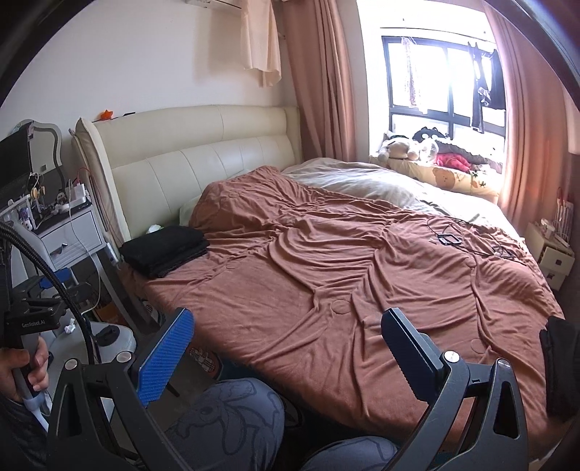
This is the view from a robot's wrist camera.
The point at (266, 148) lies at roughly 1442 mm from the camera.
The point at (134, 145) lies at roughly 781 mm from the camera.
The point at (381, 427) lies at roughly 244 mm from the camera.
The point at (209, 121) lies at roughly 1066 mm from the camera.
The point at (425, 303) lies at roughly 421 mm from the camera.
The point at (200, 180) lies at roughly 1050 mm from the camera.
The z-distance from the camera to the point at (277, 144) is 1524 mm.
